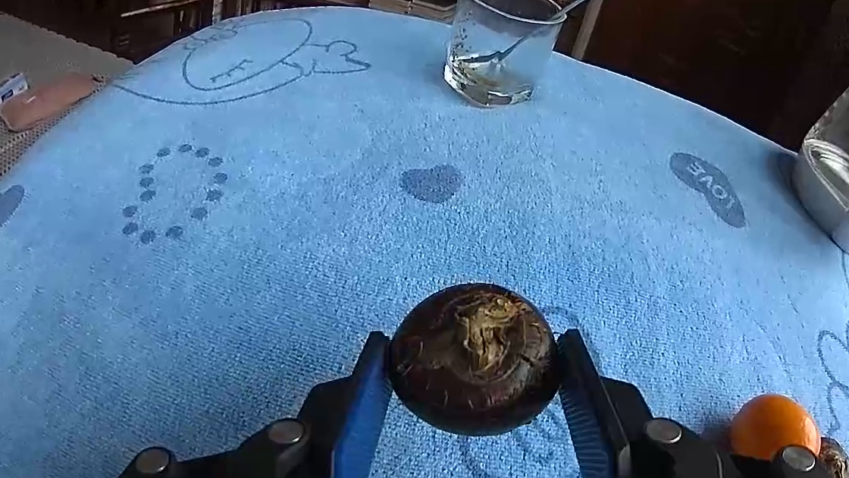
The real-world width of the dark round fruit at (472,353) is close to 4.1 centimeters.
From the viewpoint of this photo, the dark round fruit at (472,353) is 10.6 centimeters away.
